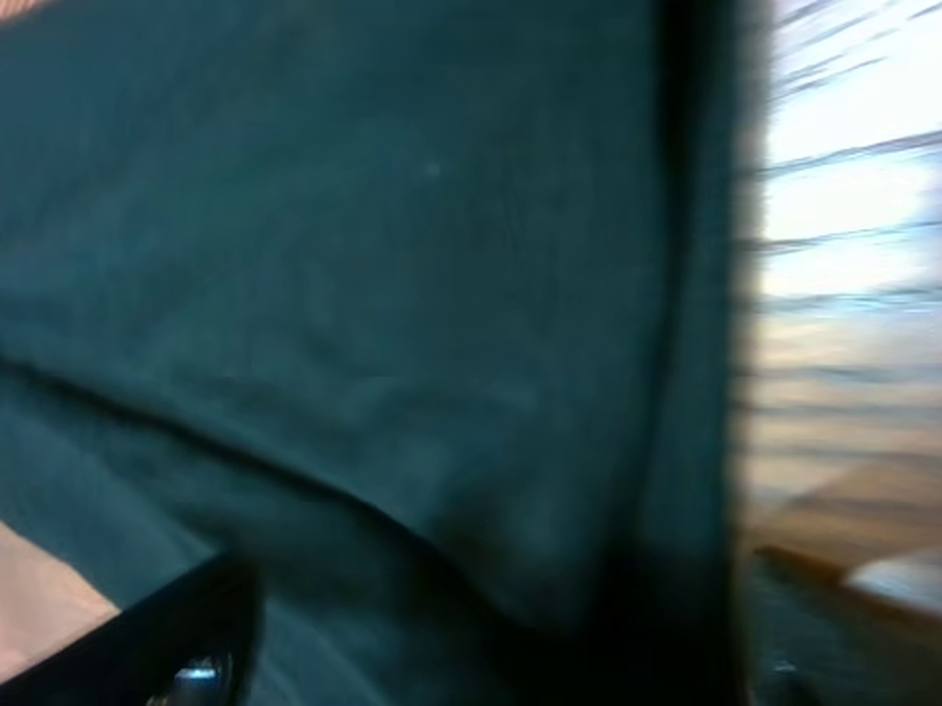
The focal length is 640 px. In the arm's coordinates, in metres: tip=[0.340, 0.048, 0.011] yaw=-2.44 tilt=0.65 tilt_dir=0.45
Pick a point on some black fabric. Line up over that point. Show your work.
Black fabric: pixel (303, 238)
Going straight down, the gripper lands at: (566, 524)
Error right in the picture ≈ -0.070 m
Error up in the picture ≈ 0.045 m
Picture right, in the arm's axes = (cos(yaw), sin(yaw)) = (cos(-2.44), sin(-2.44)) = (-0.764, -0.645)
Picture up, in the arm's axes = (-sin(yaw), cos(yaw)) = (0.645, -0.764)
Move = error right * picture right + error up * picture up = -0.070 * (-0.764, -0.645) + 0.045 * (0.645, -0.764) = (0.083, 0.011) m
New position = tip + move = (0.340, 0.048) + (0.083, 0.011) = (0.423, 0.059) m
Length of the move = sqrt(0.083^2 + 0.011^2) = 0.084 m
Lined up already (within 0.02 m)? 0.084 >= 0.02, so no
